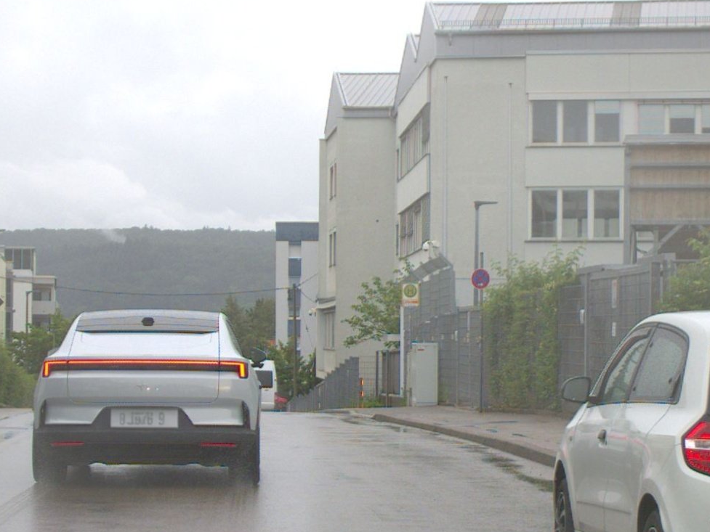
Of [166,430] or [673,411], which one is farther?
[166,430]

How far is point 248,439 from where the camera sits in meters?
20.4

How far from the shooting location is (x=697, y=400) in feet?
39.5

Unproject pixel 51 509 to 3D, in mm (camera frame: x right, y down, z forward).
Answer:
(-2196, 1750, 17933)

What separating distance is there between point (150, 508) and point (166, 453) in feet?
7.09

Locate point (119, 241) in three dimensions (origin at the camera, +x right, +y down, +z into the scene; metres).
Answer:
(-1.92, -0.20, 20.31)

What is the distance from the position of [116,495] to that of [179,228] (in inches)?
87.7

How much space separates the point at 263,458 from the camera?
20.6 meters

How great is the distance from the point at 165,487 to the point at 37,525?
387cm

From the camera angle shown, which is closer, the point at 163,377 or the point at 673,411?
the point at 673,411

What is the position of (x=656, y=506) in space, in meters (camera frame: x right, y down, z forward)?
(1.44, 1.14, 11.98)

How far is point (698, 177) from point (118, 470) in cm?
2727

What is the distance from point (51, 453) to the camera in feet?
67.3

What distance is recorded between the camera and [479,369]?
55.9m

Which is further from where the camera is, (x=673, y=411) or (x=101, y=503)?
(x=101, y=503)

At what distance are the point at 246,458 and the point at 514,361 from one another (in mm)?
29066

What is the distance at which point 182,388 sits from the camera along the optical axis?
66.8 ft

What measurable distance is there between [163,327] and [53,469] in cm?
155

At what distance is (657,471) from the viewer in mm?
12053

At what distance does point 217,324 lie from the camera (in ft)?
68.8

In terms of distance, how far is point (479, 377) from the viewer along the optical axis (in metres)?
56.5
